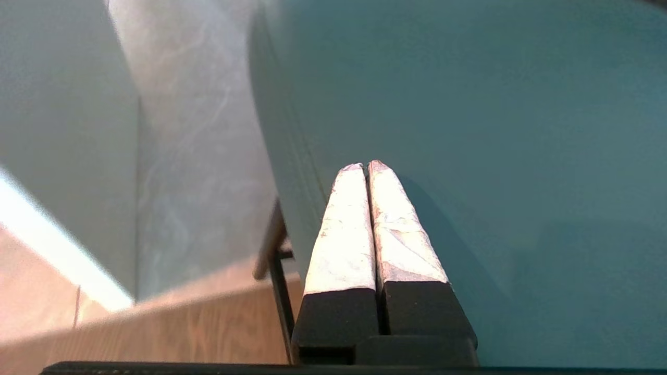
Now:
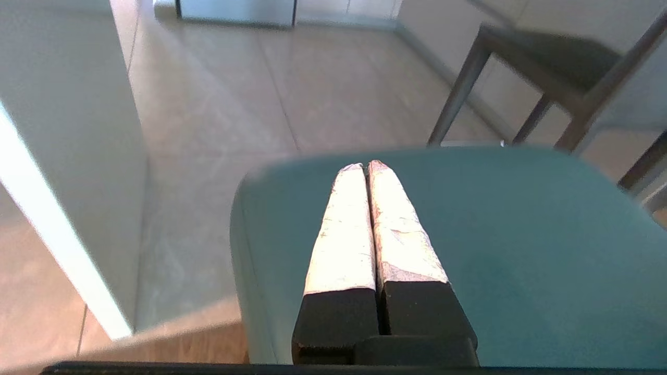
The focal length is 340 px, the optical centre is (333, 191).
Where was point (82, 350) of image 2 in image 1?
[80, 322]
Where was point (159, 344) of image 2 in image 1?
[165, 314]
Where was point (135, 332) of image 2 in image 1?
[137, 302]
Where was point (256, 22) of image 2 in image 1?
out of view
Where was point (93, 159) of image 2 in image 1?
[56, 104]
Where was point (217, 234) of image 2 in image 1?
[223, 189]
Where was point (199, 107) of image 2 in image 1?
[195, 37]
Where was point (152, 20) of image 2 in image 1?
out of view
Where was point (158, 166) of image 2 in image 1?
[152, 109]
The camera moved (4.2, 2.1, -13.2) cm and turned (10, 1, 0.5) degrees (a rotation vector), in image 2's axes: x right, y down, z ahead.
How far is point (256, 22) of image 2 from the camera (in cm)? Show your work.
Same point in image 1: out of view, so can't triangulate
Depth ~ 201.5 cm
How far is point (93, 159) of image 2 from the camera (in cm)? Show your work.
Same point in image 1: (56, 104)
Lens distortion: small
With the camera's turn undone = (56, 104) rotated by (-10, -1, -0.5) degrees = (54, 167)
Parallax in x = 54 - 93 = -39 px
Pixels from centre = 54 - 333 = -279 px
Depth = (focal length * move right - pixels from centre * move ahead) / parallax = (340 * 4.2 - (-279) * (-13.2)) / (-39) = (1428 - 3682.8) / (-39) = -2254.8 / (-39) = 57.8 cm
